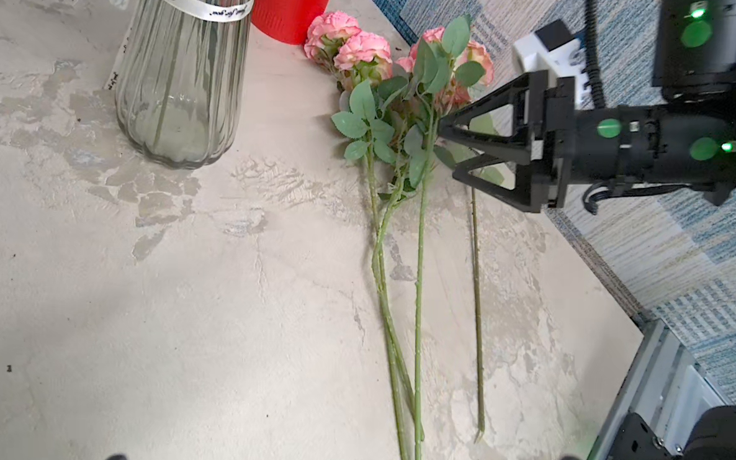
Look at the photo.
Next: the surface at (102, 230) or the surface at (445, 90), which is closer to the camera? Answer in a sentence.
In the depth comparison of the surface at (102, 230) and the surface at (445, 90), the closer one is the surface at (102, 230).
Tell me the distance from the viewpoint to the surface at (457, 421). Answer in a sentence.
The distance from the camera to the surface at (457, 421) is 372 mm.
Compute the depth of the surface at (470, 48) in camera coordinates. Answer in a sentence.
The surface at (470, 48) appears at a camera distance of 583 mm.
